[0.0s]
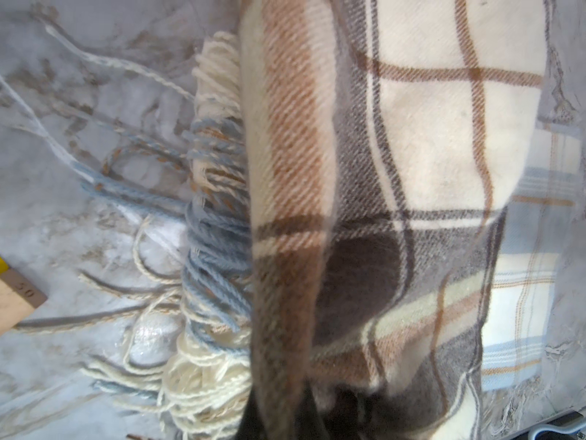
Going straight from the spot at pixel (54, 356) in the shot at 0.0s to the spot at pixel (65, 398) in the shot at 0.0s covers twenty-nine millimetres.
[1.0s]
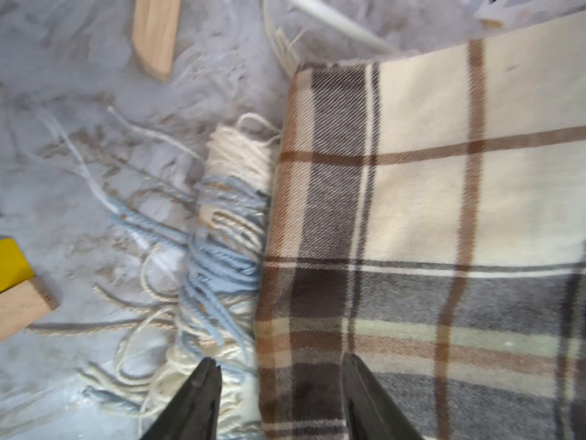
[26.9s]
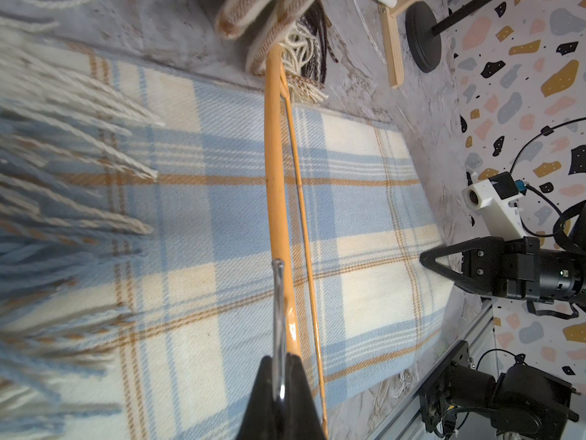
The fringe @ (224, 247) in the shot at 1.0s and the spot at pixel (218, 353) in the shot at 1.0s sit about eighty-one millimetres from each other.
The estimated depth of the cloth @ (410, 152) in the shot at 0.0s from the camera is one hundred twenty millimetres.
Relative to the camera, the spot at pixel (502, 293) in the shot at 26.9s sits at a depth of two hundred eighty-seven millimetres.
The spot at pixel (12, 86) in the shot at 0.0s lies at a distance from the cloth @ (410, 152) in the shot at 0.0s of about two hundred five millimetres.
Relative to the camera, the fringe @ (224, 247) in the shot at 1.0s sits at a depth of one hundred ninety-four millimetres.
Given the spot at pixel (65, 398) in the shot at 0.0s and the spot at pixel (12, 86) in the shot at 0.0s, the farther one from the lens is the spot at pixel (65, 398) in the shot at 0.0s.
